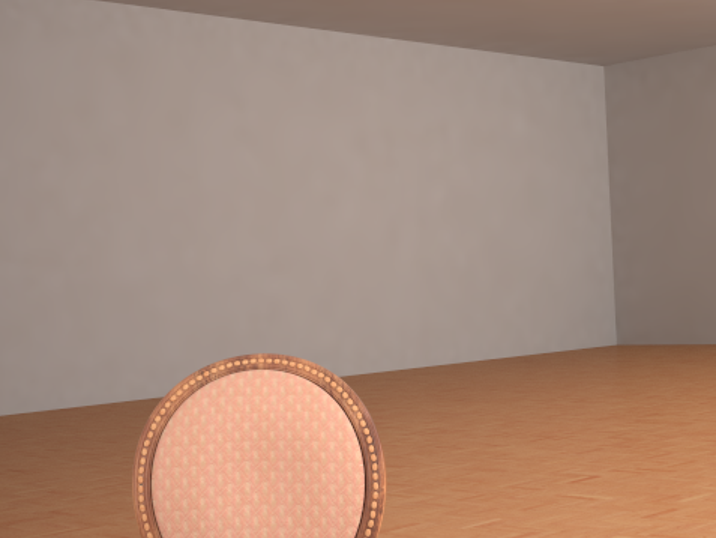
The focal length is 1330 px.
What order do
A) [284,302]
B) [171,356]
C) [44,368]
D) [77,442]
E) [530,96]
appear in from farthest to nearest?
[530,96] > [284,302] > [171,356] > [44,368] > [77,442]

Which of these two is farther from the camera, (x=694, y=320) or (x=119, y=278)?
(x=694, y=320)

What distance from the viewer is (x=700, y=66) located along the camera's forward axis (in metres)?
17.9

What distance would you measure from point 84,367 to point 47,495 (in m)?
6.18

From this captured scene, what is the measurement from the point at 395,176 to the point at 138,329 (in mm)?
4055

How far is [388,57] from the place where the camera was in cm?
1625

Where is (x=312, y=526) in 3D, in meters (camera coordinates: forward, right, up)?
(2.00, -0.07, -0.39)

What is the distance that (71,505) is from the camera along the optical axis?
6.82 m

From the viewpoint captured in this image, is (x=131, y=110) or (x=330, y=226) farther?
(x=330, y=226)

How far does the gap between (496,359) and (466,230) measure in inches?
67.1

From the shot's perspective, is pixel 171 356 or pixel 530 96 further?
pixel 530 96

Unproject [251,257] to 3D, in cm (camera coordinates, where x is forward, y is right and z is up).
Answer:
(1475, -116, 12)

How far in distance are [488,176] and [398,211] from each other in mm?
1709

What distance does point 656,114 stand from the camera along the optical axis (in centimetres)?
1840

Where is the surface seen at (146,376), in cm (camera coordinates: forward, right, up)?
(1380, -216, -110)

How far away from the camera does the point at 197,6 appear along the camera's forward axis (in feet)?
46.3

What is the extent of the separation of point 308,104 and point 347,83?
67cm

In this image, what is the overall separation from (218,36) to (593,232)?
6.67 metres

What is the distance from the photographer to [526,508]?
586 cm

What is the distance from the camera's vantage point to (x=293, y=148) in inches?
599

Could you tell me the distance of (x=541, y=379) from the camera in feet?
43.7

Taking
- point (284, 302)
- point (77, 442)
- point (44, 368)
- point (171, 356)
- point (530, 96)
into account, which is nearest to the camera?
point (77, 442)

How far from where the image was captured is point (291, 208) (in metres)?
15.2
